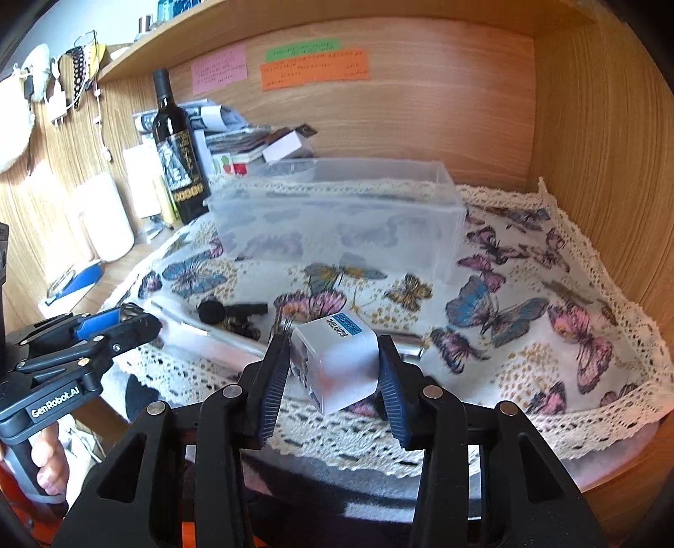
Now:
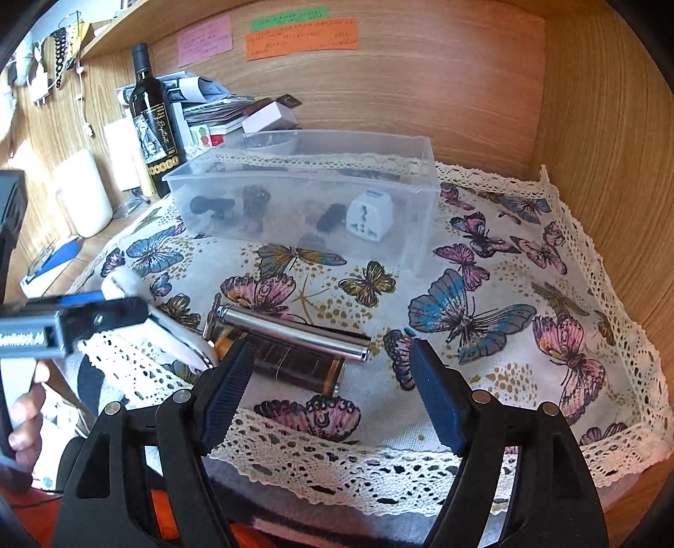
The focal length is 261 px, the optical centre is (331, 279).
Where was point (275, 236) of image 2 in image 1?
[316, 256]
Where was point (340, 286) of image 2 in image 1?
[386, 296]
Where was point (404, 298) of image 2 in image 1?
[440, 302]
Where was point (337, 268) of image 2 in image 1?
[380, 281]
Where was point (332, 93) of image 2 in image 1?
[346, 122]
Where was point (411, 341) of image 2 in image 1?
[453, 335]
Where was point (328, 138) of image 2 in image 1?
[351, 165]
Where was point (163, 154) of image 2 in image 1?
[188, 181]
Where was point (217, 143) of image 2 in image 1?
[240, 171]
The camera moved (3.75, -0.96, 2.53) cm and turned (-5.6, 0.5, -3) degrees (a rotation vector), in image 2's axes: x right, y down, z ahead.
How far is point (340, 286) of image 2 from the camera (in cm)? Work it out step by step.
Match in image 1: (386, 296)
Lens distortion: small
With the camera's turn undone = (386, 296) rotated by (5.6, -0.5, 3) degrees = (383, 273)
Disparity in x = 383 - 340 = 43 px
Pixels from centre = 383 - 331 = 52 px
Depth = (focal length · move right - pixels from centre · move ahead) / disparity = (261 · 3.75 - 52 · 2.53) / 43 = (978.75 - 131.56) / 43 = 847.19 / 43 = 19.7 cm
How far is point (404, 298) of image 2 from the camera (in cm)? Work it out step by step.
Match in image 1: (440, 302)
Lens distortion: too large to triangulate
Depth by eye ≈ 18.5 cm
